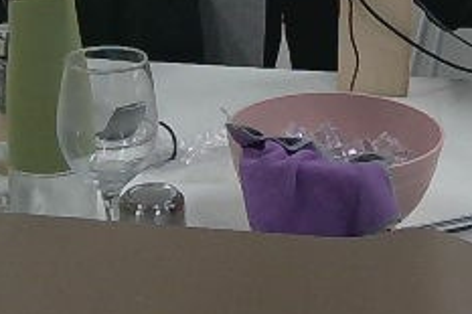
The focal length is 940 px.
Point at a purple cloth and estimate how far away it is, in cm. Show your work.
Pixel: (298, 191)
Endpoints: (241, 178), (398, 207)
Span in the image = √((398 − 241)² + (207 − 178)²) = 160 px
Real span ≈ 12.9 cm
Distance = focal length × real span ÷ span in the image = 940 × 12.9 ÷ 160 = 75.8 cm
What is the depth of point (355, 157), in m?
0.814
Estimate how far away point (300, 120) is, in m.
0.928
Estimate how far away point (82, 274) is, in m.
0.581
